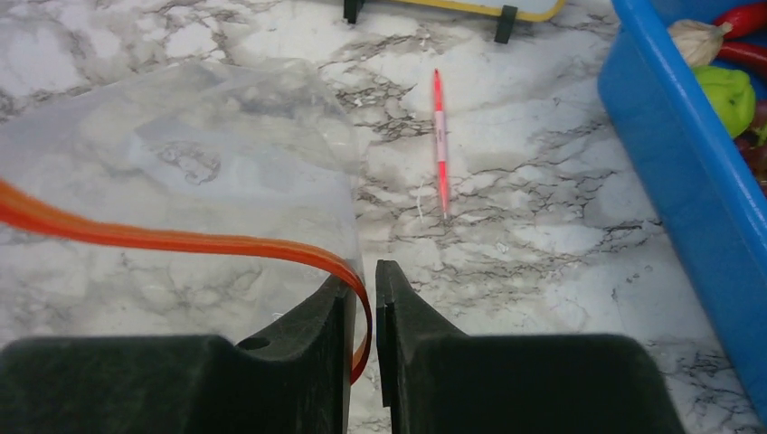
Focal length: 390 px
Identify whether the red chili @ <742, 53> is left or right of the gripper in the image. Pretty sure it's right.
What is the projected distance from the fingertips to the red chili @ <742, 53> along the approach direction? Roughly 22.9 centimeters.
